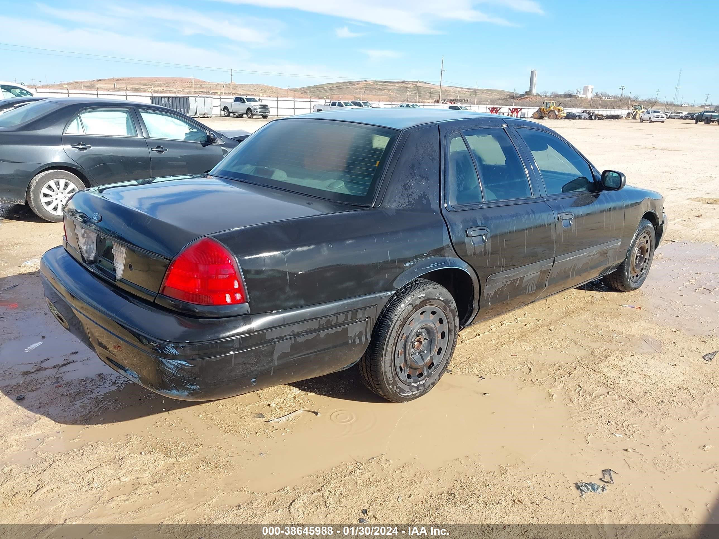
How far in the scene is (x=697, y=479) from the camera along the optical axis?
2725 mm

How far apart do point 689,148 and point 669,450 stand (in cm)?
2482

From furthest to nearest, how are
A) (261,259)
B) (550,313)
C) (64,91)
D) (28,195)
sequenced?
(64,91) → (28,195) → (550,313) → (261,259)

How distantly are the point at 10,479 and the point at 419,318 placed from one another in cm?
210

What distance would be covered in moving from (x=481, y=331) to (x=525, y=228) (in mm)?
1074

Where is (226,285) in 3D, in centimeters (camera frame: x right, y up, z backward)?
(-57, -7, -242)

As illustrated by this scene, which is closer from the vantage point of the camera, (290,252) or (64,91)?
(290,252)

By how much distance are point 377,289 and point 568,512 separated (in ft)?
4.36

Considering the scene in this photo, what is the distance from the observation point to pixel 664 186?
1230cm

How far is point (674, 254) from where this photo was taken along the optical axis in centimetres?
691

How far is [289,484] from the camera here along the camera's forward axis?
2.56 m

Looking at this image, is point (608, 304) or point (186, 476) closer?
point (186, 476)

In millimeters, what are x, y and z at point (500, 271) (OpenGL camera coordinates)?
(892, -15, -3561)

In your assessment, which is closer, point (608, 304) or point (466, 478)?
point (466, 478)

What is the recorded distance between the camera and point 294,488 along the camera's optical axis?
2533mm

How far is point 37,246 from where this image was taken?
19.8 feet

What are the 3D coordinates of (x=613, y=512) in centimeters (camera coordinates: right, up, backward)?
(112, -107, -248)

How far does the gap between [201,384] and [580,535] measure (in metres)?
1.72

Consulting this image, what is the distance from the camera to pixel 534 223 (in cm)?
374

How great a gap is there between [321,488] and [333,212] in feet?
4.29

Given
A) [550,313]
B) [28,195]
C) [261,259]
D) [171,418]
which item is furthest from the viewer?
[28,195]

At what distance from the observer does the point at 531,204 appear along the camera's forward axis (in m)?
3.78

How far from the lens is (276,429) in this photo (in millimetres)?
2969
